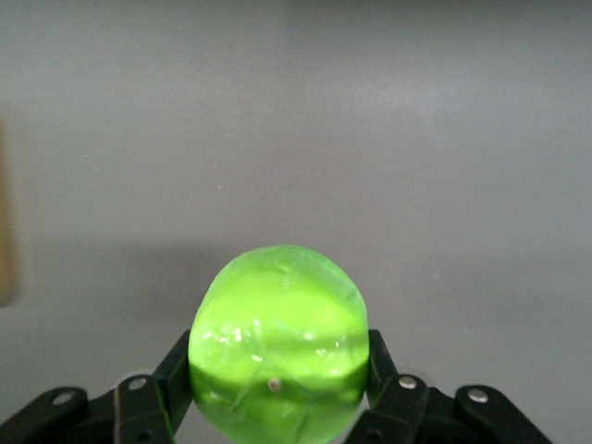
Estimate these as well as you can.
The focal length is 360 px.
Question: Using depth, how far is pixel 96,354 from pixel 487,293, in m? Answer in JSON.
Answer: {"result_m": 0.522}

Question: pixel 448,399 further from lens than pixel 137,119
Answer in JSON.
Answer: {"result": false}

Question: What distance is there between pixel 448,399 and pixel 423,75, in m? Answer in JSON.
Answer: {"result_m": 0.384}

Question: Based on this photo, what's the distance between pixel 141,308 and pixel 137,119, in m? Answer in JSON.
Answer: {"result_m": 0.239}

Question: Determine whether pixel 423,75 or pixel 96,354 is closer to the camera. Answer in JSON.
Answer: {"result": "pixel 423,75"}

